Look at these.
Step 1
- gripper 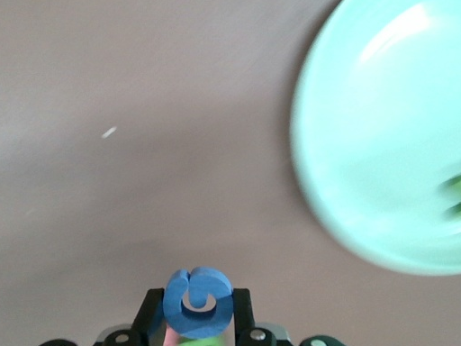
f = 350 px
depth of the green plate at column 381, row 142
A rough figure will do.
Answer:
around 9 inches
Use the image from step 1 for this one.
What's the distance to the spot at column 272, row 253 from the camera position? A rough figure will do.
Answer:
around 10 inches
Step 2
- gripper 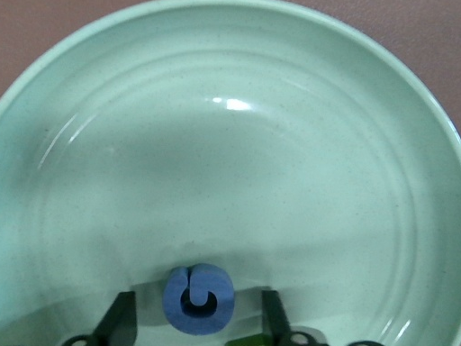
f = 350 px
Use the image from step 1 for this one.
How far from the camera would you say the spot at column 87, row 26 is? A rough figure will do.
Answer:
around 8 inches
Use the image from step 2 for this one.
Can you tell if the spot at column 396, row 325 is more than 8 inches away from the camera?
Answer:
no
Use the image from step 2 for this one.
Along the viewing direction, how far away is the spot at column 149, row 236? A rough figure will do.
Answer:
around 6 inches
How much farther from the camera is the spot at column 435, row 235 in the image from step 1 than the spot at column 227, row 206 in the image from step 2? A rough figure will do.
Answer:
4 inches
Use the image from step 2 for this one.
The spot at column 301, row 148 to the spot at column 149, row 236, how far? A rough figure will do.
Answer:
around 3 inches
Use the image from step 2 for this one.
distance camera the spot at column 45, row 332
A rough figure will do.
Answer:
around 6 inches
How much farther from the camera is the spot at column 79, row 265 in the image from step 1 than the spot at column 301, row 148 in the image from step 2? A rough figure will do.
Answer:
4 inches
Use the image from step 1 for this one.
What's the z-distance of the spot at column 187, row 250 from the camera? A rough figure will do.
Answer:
around 10 inches
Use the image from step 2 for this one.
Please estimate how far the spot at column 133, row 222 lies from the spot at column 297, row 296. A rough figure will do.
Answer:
around 3 inches
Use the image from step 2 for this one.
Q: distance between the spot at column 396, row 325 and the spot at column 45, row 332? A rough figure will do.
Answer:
around 6 inches
